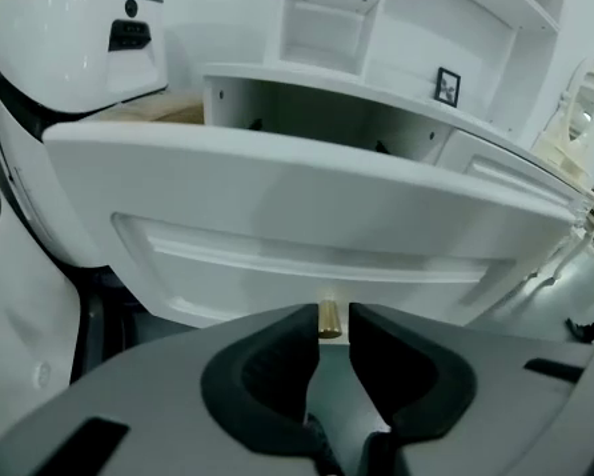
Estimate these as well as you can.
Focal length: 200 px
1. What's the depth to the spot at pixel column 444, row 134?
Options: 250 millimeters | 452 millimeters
250 millimeters
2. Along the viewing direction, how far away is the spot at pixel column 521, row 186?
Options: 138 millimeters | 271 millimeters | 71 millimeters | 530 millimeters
271 millimeters
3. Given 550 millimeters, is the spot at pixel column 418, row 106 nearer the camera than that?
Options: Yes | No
Yes
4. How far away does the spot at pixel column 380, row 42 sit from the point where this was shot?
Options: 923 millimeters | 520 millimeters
520 millimeters
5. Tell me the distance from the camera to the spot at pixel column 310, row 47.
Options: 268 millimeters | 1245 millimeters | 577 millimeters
577 millimeters
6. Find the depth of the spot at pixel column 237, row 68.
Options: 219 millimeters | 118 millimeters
219 millimeters
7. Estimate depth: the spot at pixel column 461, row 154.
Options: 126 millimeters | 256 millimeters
256 millimeters
